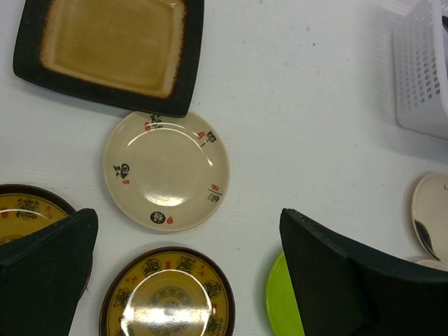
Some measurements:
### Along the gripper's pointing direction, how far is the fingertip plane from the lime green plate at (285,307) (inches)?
1.5 in more.

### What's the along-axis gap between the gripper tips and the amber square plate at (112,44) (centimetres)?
Approx. 27.8 cm.

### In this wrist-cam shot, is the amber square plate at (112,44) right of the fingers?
No

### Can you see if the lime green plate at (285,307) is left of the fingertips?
No

